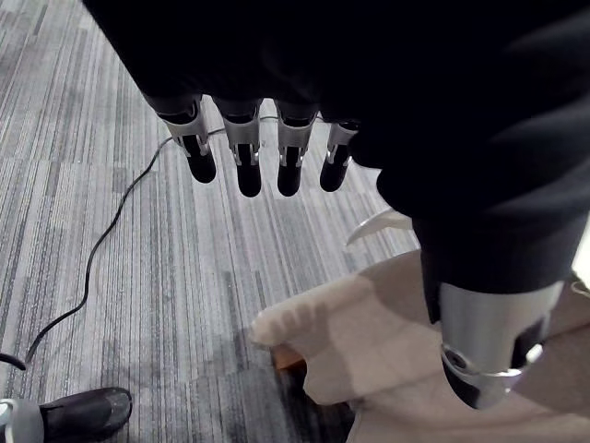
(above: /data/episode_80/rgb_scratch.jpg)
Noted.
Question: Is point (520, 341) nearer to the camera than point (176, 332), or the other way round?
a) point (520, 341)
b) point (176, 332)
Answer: a

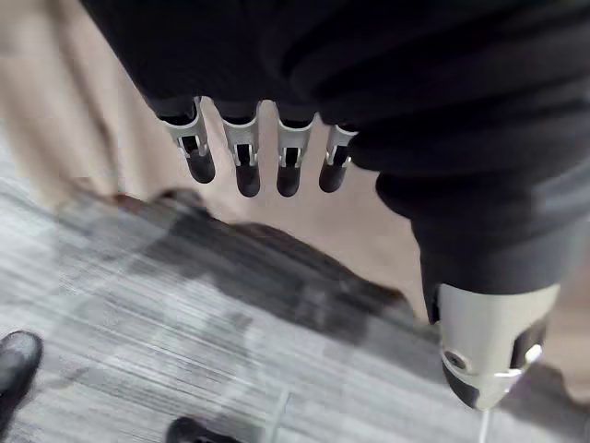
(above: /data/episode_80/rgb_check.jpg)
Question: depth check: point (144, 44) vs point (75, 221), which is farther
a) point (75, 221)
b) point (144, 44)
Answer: a

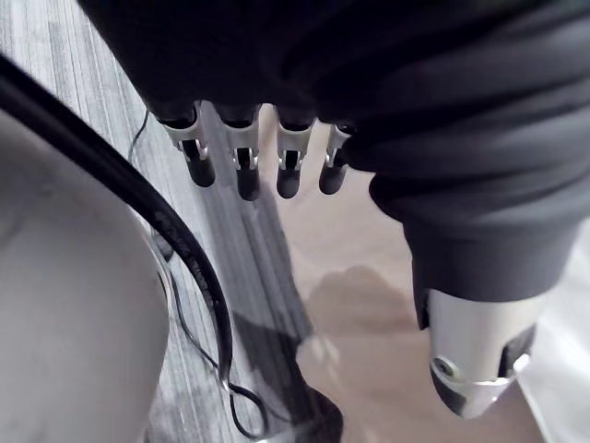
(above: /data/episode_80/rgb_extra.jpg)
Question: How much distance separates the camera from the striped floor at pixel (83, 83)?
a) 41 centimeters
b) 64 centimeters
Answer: b

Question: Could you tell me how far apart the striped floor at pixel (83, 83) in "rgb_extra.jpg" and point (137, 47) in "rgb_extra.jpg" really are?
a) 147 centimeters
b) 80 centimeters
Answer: b

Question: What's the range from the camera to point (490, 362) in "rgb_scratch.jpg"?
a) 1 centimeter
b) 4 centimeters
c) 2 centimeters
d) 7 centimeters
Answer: d

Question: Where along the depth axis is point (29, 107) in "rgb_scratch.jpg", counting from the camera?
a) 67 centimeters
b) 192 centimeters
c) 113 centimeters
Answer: a

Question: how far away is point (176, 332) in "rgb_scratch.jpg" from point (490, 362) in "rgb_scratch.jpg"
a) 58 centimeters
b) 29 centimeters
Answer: a

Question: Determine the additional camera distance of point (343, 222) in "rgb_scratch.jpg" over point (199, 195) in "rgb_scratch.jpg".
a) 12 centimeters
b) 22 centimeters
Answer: a

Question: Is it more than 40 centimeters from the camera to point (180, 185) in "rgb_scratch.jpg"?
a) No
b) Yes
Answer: b

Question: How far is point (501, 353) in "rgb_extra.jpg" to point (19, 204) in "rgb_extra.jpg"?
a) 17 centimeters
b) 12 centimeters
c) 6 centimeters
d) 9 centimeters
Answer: a

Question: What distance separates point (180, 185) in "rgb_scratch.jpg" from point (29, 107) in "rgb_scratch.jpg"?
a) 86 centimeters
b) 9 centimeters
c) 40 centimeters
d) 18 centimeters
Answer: c

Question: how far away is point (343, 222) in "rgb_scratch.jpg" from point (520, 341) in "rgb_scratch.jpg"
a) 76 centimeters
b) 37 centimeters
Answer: a

